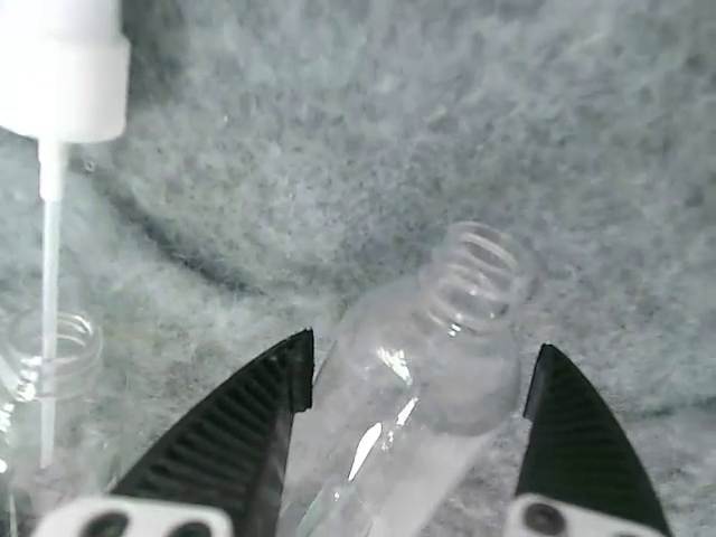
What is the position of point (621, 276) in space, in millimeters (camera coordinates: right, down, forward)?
(62, 2, 124)

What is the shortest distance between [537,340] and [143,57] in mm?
115

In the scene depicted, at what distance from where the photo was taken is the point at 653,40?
0.322ft

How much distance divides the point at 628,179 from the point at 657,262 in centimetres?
2.4

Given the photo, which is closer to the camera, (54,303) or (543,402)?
(543,402)

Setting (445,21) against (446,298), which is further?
(446,298)

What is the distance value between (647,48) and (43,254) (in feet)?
0.477

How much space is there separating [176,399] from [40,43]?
0.104 meters

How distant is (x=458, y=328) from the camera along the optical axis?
0.433 feet

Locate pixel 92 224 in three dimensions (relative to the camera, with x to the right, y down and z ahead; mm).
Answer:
(-67, -11, 124)

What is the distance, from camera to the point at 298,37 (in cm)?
10.1

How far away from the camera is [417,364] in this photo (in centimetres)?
13.5

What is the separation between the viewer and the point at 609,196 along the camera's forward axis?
0.375ft

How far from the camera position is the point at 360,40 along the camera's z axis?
3.96 inches

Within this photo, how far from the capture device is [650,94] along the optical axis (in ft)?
0.339

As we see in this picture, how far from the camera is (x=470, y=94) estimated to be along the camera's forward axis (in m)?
0.105
